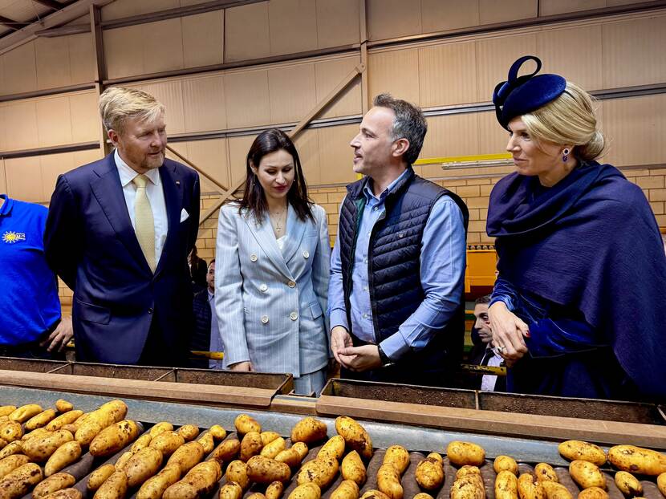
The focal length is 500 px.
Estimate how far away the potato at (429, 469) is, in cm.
101.3
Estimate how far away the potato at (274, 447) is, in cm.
113.9
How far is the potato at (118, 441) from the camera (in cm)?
120.6
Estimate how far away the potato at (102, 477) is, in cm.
106.4
